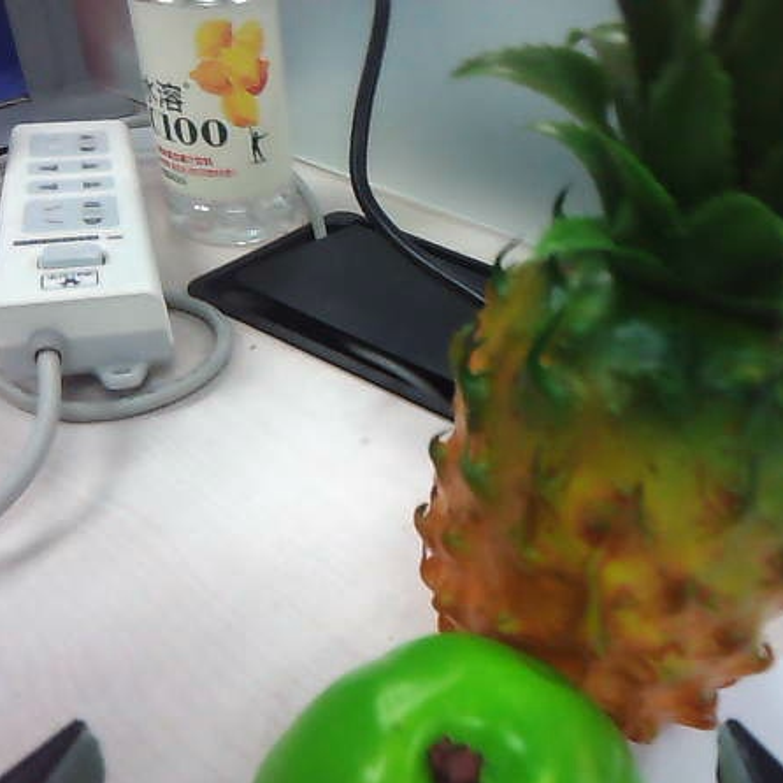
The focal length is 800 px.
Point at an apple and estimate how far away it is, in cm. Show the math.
Position in the image: (455, 759)
Opposite edges: (281, 738), (622, 738)
Apparent size = 622 - 281 = 341 px
Physical size ~ 6.1 cm
Depth = focal length * physical size / apparent size = 800 * 6.1 / 341 = 14.3 cm
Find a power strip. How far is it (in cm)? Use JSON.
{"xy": [62, 239], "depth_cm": 30.0}
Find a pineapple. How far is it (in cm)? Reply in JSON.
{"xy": [648, 510], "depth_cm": 14.7}
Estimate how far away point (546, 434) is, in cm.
15.1
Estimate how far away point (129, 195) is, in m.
0.341
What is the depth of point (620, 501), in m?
0.148
